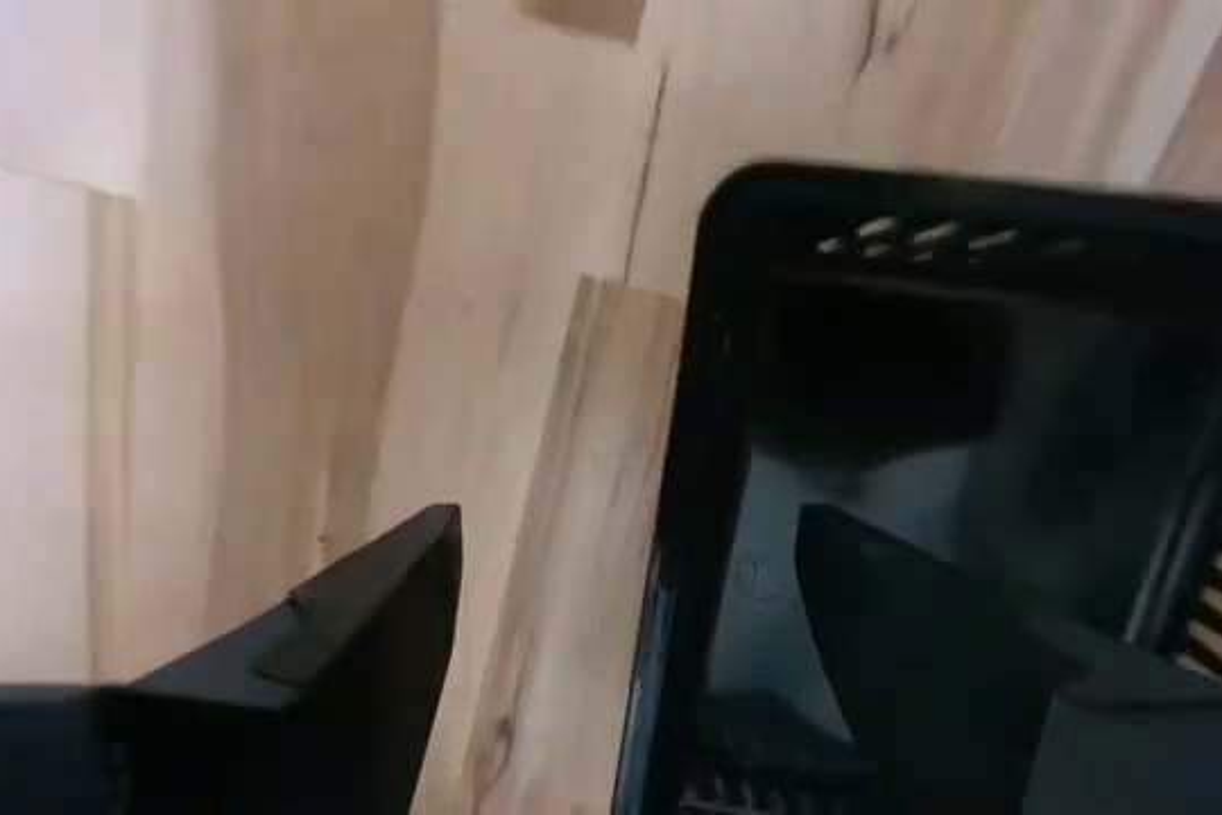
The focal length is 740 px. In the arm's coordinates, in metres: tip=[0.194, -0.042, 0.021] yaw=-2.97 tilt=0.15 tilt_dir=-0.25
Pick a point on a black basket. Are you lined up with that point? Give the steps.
Black basket: at (985, 354)
Spot straight below the gripper: (654, 455)
Error right in the picture ≈ 0.059 m
Error up in the picture ≈ 0.022 m
Picture right, in the arm's axes = (cos(yaw), sin(yaw)) = (cos(-2.97), sin(-2.97)) = (-0.985, -0.171)
Picture up, in the arm's axes = (-sin(yaw), cos(yaw)) = (0.171, -0.985)
Move = error right · picture right + error up · picture up = 0.059 · (-0.985, -0.171) + 0.022 · (0.171, -0.985) = (-0.054, -0.032) m
Goal = tip + move = (0.194, -0.042) + (-0.054, -0.032) = (0.140, -0.074) m
Length of the move = √((-0.054)² + (-0.032)²) = 0.063 m
Lined up (within 0.02 m)? 0.063 ≥ 0.02, so no
